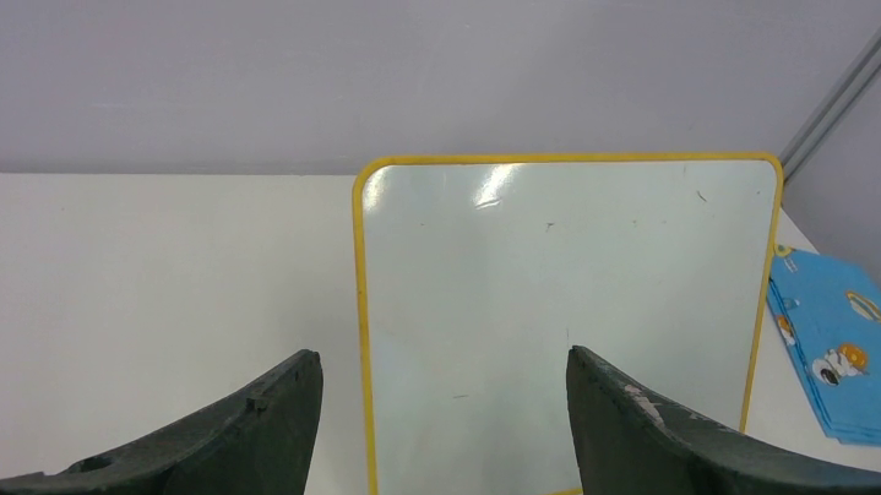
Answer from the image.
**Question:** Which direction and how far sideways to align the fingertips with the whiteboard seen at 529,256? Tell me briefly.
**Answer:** Something like 0.060 meters right.

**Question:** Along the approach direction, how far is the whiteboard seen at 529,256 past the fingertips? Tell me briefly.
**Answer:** 0.179 meters from the fingertips.

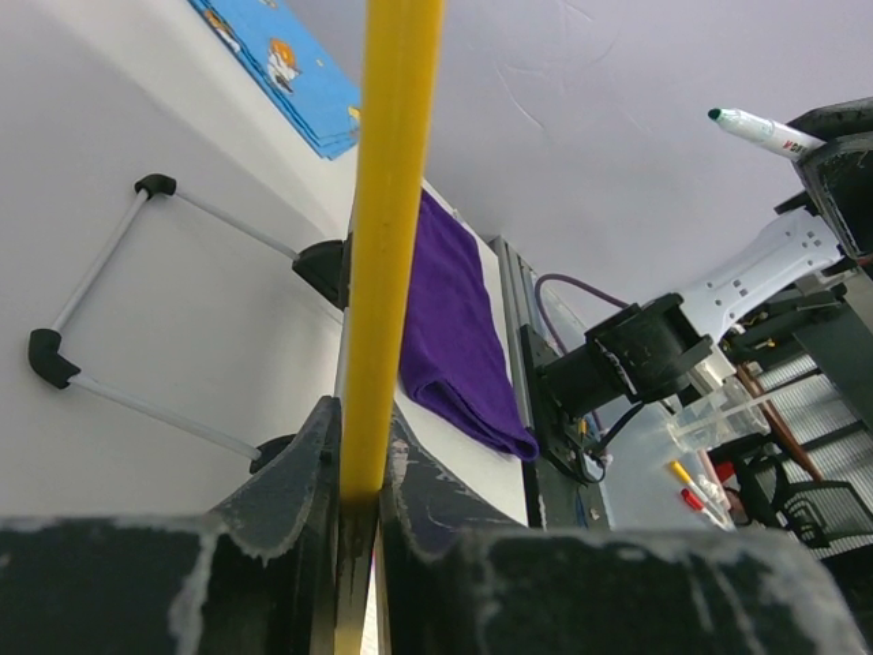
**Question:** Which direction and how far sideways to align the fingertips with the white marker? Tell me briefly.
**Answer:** Something like 0.160 meters right.

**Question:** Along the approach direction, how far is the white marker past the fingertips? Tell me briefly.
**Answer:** 0.113 meters from the fingertips.

